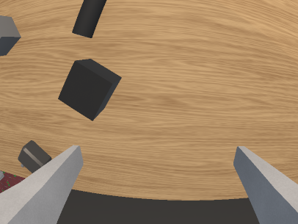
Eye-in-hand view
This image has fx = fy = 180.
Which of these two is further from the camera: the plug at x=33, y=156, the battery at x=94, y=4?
the plug
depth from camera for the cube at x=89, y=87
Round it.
0.13 m
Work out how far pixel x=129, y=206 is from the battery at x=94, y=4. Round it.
0.60 m
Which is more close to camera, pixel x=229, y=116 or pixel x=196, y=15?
pixel x=196, y=15
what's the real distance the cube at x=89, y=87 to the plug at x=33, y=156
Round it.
0.11 m
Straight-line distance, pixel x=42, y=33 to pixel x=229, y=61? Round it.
0.18 m
